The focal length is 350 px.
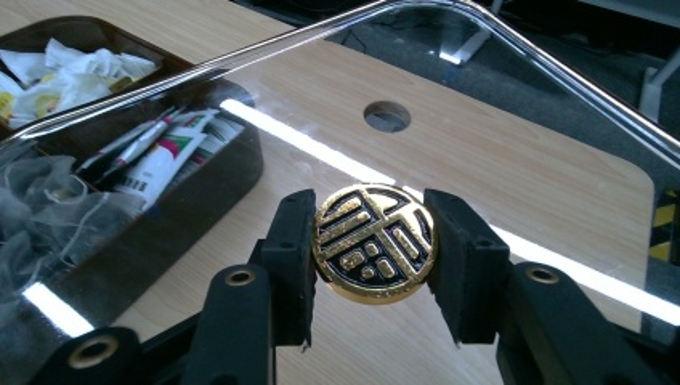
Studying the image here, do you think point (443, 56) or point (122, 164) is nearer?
point (122, 164)

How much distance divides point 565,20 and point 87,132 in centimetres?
218.6

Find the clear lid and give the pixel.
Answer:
(514, 103)

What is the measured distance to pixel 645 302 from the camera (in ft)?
0.836

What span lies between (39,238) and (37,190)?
37mm

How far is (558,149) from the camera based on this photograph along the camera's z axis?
0.347 m

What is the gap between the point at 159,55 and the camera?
1.022ft

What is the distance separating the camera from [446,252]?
0.261 ft

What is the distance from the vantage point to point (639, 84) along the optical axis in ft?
5.231

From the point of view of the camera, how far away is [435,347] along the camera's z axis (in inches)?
9.00

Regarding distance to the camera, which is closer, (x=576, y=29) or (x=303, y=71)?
(x=303, y=71)

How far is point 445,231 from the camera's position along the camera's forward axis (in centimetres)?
8.0

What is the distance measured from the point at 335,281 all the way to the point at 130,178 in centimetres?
23.6

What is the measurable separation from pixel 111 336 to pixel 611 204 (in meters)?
0.377

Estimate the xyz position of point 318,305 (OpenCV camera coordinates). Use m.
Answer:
(-0.015, 0.078, 0.241)

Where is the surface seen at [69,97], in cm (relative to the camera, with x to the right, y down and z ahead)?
(-22.3, -7.9, 28.6)

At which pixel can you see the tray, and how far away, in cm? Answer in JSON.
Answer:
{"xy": [241, 164], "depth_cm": 26.8}

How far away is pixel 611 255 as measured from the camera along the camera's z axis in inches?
10.90

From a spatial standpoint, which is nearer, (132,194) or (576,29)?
(132,194)
